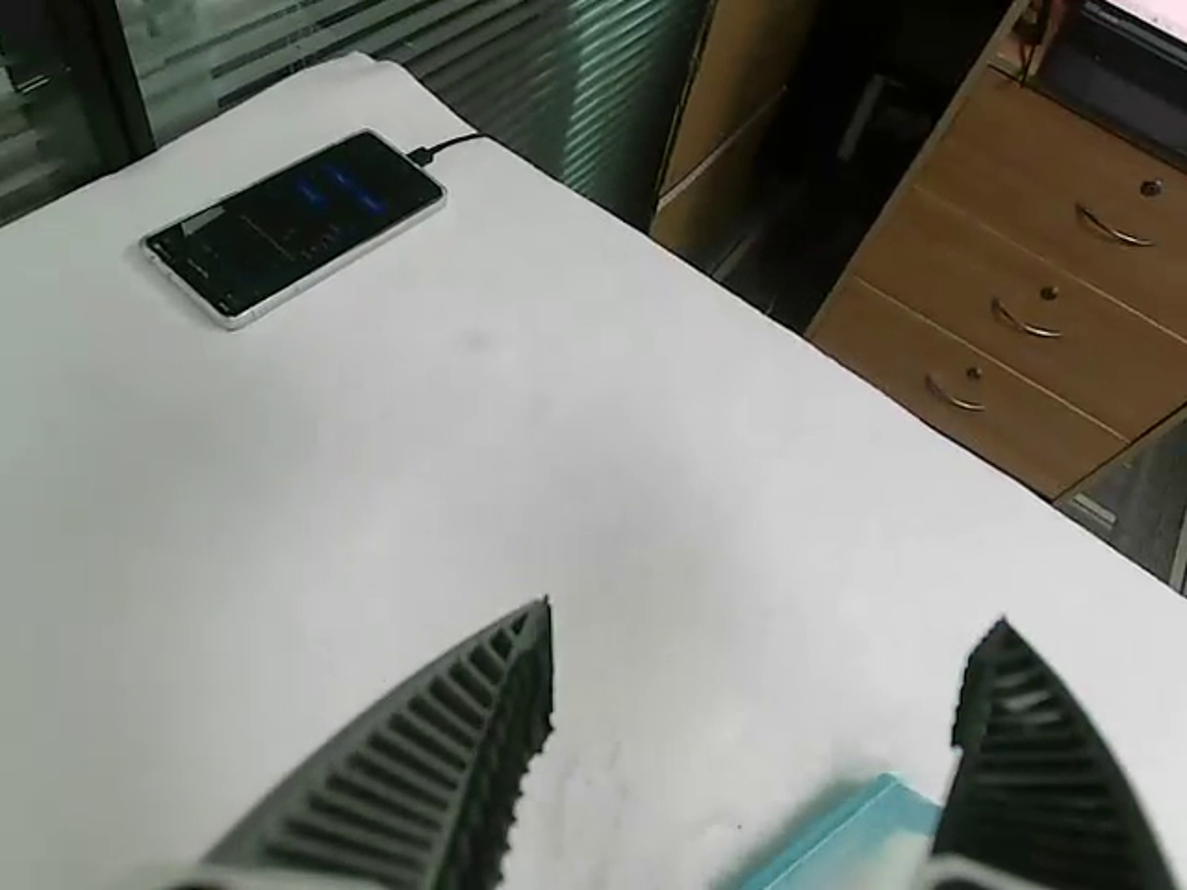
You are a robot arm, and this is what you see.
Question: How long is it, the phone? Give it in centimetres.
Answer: Roughly 13.8 cm.

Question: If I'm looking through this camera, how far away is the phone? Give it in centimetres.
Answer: That's 43.0 cm.

